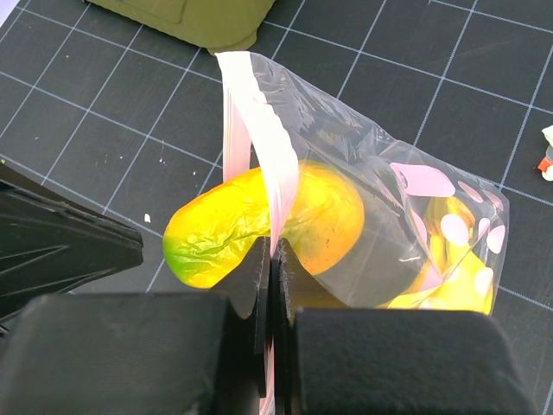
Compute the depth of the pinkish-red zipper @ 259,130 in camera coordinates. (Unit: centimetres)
12.8 centimetres.
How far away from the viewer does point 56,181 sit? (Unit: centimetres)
44.6 centimetres.
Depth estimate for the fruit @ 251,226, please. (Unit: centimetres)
15.8 centimetres.
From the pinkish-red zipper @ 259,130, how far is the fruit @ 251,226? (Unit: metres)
0.048 metres.
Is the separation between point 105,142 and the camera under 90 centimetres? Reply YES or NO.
YES.
